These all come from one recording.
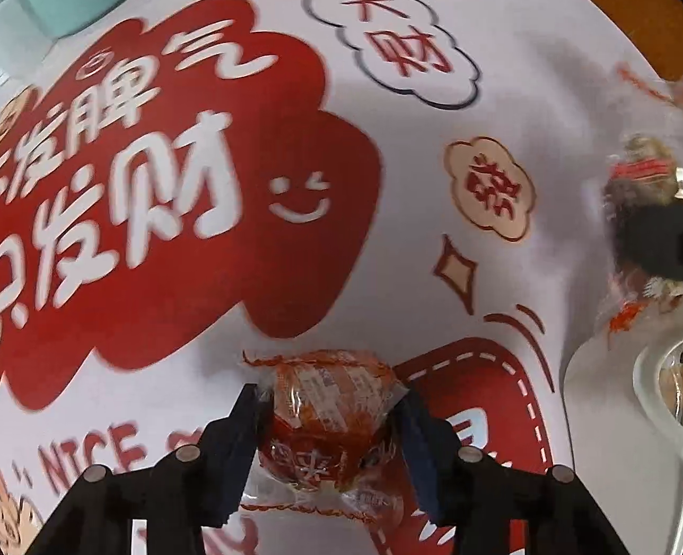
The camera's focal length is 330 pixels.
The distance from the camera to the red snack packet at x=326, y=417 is 9.4 cm.
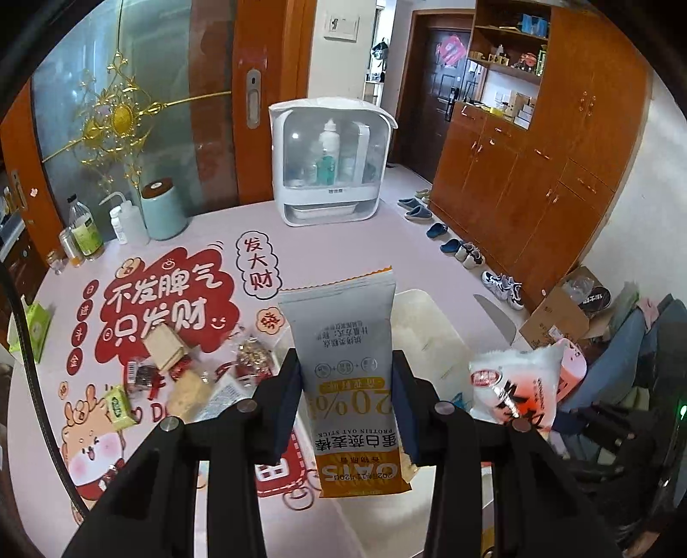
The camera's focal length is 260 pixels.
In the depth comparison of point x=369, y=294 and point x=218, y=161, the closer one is point x=369, y=294.
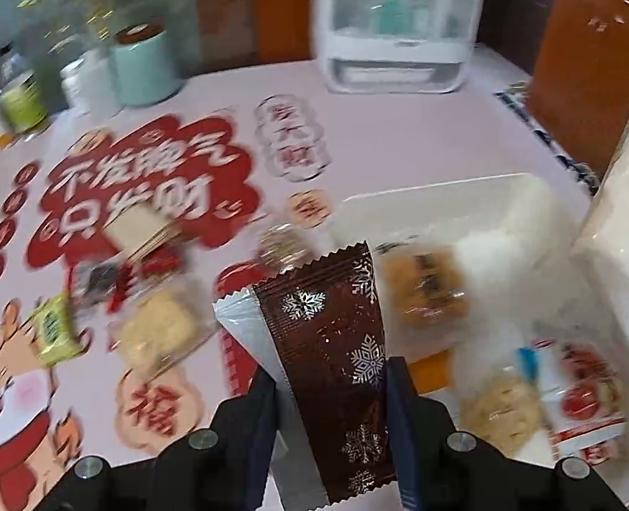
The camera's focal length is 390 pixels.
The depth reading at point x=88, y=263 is 38.7 cm.
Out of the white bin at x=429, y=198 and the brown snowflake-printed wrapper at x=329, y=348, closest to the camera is the brown snowflake-printed wrapper.
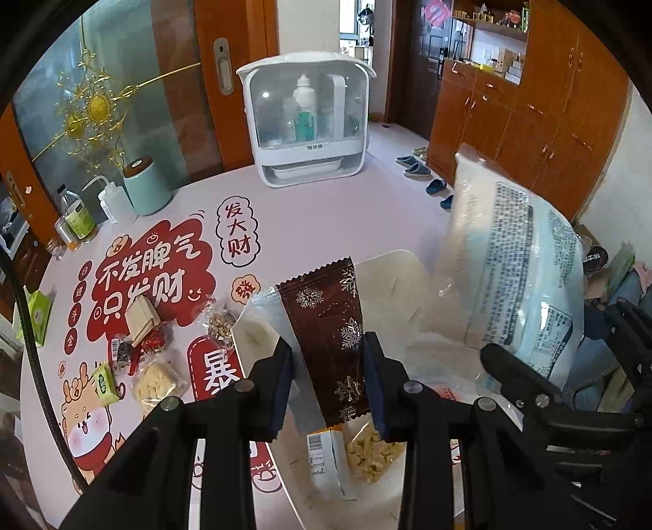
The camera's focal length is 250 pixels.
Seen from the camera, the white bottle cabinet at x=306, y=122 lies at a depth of 46.1 cm.
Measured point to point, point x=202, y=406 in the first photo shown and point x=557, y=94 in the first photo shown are 28.1 cm apart.
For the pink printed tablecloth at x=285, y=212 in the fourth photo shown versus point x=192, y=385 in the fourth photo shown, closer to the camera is point x=192, y=385 in the fourth photo shown.
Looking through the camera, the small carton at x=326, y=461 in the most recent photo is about 20.8 cm away.
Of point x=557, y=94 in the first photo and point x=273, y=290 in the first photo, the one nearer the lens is point x=273, y=290 in the first photo.
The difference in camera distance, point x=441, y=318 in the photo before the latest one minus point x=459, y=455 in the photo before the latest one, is 23.7 cm.
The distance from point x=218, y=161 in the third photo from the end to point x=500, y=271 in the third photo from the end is 186.5 cm.
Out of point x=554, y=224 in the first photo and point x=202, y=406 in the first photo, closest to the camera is point x=202, y=406 in the first photo.
